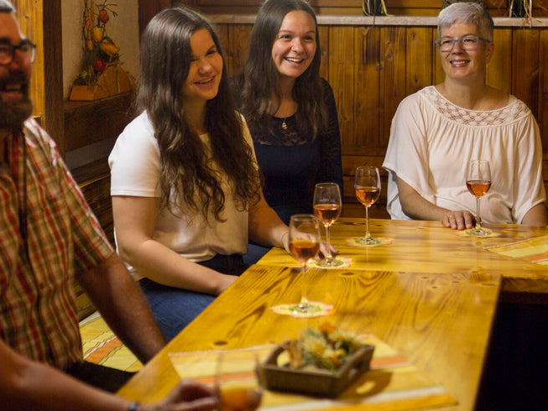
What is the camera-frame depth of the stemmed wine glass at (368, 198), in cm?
278.3
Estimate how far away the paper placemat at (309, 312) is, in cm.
215.0
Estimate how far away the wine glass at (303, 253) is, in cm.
219.7
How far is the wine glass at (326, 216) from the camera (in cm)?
254.9
